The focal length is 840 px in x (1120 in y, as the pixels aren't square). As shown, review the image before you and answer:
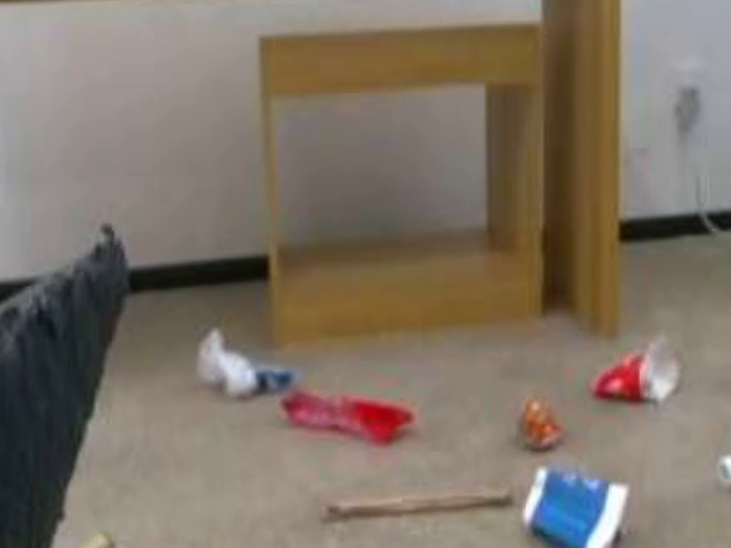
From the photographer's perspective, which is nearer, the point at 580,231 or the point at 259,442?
the point at 259,442

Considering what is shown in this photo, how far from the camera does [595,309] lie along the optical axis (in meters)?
1.72

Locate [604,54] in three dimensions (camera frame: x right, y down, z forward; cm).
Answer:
(46.7, -32.1, 158.9)

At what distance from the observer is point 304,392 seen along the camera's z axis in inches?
60.48

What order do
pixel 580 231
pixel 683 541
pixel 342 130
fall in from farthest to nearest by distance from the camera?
pixel 342 130 → pixel 580 231 → pixel 683 541

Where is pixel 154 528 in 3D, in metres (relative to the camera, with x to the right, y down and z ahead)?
(-0.289, 0.263, 1.156)

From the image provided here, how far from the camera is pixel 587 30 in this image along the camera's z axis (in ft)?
5.48

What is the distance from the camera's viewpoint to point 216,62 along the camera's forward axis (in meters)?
2.13

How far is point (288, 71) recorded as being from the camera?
167.4cm

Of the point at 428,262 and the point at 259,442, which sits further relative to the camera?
the point at 428,262

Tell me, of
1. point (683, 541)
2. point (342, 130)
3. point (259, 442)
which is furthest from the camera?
point (342, 130)

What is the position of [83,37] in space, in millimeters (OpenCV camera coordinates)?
(-693, -440, 2078)

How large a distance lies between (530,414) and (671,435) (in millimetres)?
235

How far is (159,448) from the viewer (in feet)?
4.48

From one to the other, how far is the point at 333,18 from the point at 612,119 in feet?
2.73

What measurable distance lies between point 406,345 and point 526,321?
0.930 ft

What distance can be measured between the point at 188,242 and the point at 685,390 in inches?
50.31

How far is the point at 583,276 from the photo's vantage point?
5.806ft

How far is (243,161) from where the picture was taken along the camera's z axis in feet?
7.11

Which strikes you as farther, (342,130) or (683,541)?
(342,130)

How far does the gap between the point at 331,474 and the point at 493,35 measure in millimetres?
825

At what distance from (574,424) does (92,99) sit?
4.492 feet

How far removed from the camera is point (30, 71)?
207.2 cm
